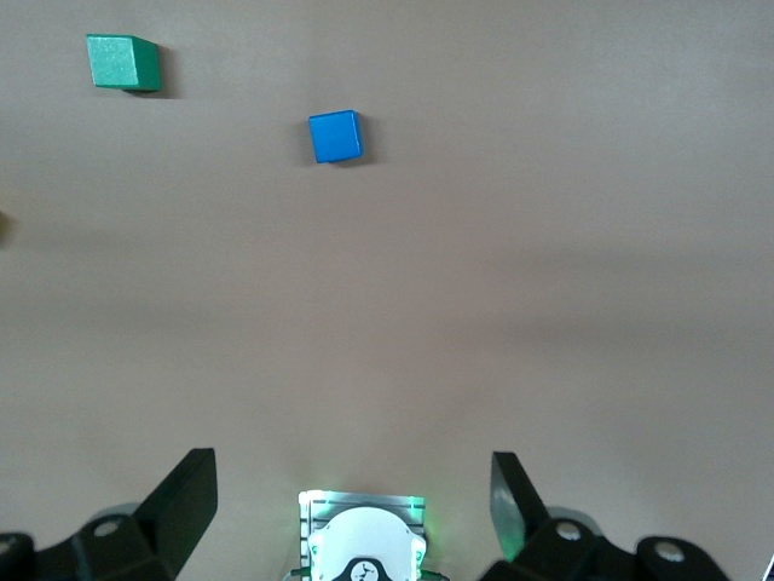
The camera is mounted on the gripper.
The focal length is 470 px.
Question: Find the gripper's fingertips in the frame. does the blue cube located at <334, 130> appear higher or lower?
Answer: The blue cube located at <334, 130> is higher in the frame.

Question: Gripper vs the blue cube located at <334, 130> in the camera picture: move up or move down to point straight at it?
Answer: Up from the camera's view.

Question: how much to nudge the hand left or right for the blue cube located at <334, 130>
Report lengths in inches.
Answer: Roughly 1.8 in to the left for the blue cube located at <334, 130>.

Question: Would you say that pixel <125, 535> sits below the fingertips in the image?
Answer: Yes.

